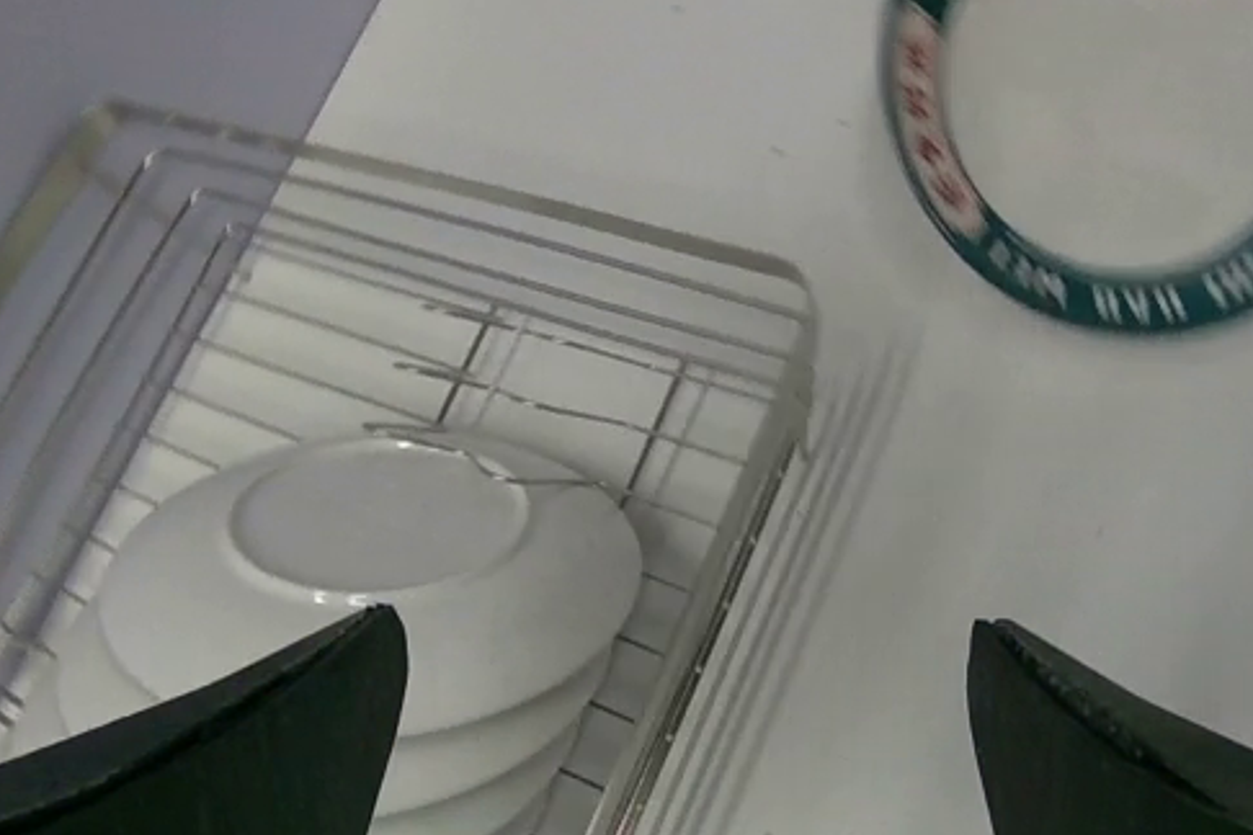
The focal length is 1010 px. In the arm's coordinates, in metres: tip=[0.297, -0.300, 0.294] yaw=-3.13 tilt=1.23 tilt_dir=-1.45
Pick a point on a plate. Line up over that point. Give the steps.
Plate: pixel (506, 560)
Where the gripper would land: (927, 785)
Error right in the picture ≈ -0.135 m
Error up in the picture ≈ 0.074 m
Picture right, in the arm's axes = (cos(yaw), sin(yaw)) = (cos(-3.13), sin(-3.13)) = (-1.000, -0.012)
Picture up, in the arm's axes = (-sin(yaw), cos(yaw)) = (0.012, -1.000)
Move = error right × picture right + error up × picture up = -0.135 × (-1.000, -0.012) + 0.074 × (0.012, -1.000) = (0.136, -0.072) m
Goal = tip + move = (0.297, -0.300) + (0.136, -0.072) = (0.433, -0.372) m
Distance to move = √(0.136² + (-0.072)²) = 0.154 m
Already lined up (within 0.02 m)? 0.154 ≥ 0.02, so no
